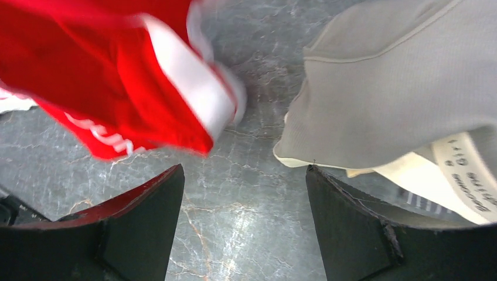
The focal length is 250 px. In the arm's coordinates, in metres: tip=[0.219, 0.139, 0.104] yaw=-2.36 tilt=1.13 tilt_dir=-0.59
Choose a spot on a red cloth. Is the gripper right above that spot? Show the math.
Red cloth: pixel (78, 58)
Spot straight below the gripper: (285, 178)
Offset right in the picture ≈ -0.092 m
Offset up in the picture ≈ 0.069 m
Picture right, in the arm's axes = (cos(yaw), sin(yaw)) = (cos(-2.36), sin(-2.36)) = (-0.710, -0.704)
Picture up, in the arm's axes = (-sin(yaw), cos(yaw)) = (0.704, -0.710)
Move = offset right × picture right + offset up × picture up = -0.092 × (-0.710, -0.704) + 0.069 × (0.704, -0.710) = (0.114, 0.016) m
Goal = tip + move = (0.219, 0.139) + (0.114, 0.016) = (0.333, 0.155) m
Distance to move = √(0.114² + 0.016²) = 0.115 m
Lined up (within 0.02 m)? 0.115 ≥ 0.02, so no
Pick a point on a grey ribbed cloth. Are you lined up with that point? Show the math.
Grey ribbed cloth: pixel (399, 91)
Spot straight below the gripper: (285, 178)
Offset right in the picture ≈ 0.090 m
Offset up in the picture ≈ 0.050 m
Picture right, in the arm's axes = (cos(yaw), sin(yaw)) = (cos(-2.36), sin(-2.36)) = (-0.710, -0.704)
Picture up, in the arm's axes = (-sin(yaw), cos(yaw)) = (0.704, -0.710)
Move = offset right × picture right + offset up × picture up = 0.090 × (-0.710, -0.704) + 0.050 × (0.704, -0.710) = (-0.029, -0.099) m
Goal = tip + move = (0.219, 0.139) + (-0.029, -0.099) = (0.190, 0.040) m
Distance to move = √((-0.029)² + (-0.099)²) = 0.103 m
Lined up (within 0.02 m)? 0.103 ≥ 0.02, so no
